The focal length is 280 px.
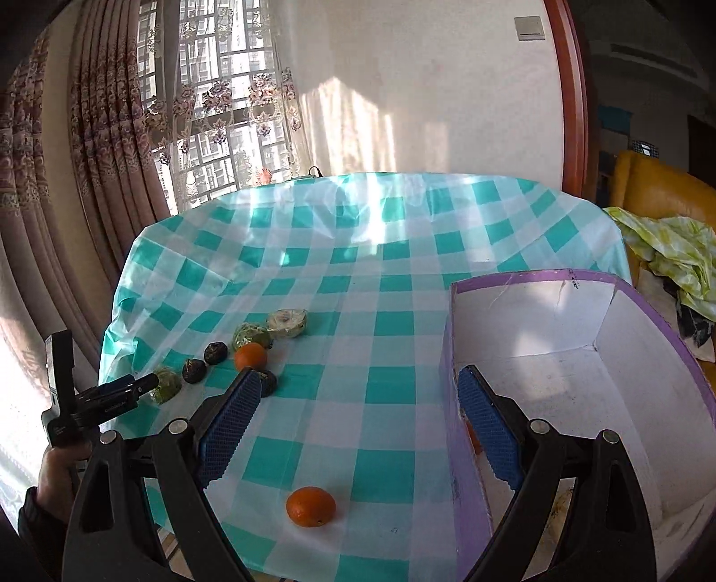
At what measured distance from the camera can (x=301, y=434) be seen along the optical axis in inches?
10.30

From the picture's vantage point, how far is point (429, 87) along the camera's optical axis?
0.770 meters

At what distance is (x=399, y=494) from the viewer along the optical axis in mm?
197

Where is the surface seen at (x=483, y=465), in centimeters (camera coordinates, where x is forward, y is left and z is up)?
(20.4, -11.6, -15.7)

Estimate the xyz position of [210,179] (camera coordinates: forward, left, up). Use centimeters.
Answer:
(120.5, 78.7, 61.9)

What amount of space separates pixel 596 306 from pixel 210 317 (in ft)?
2.028

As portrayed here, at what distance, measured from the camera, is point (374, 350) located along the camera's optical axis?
1.170 feet

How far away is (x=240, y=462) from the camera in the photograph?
0.759 ft

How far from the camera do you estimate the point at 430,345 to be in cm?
35.0

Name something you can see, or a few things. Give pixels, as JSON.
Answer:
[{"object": "purple box", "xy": [457, 448]}]

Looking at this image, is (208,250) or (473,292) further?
(208,250)

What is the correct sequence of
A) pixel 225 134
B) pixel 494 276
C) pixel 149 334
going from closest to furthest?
pixel 494 276 < pixel 149 334 < pixel 225 134

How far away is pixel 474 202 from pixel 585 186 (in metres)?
0.376

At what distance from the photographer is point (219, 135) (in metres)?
1.042

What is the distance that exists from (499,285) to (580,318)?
5.59 inches

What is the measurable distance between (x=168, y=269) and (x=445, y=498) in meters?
0.590

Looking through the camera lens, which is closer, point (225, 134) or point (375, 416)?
point (375, 416)

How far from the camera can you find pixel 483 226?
528 mm
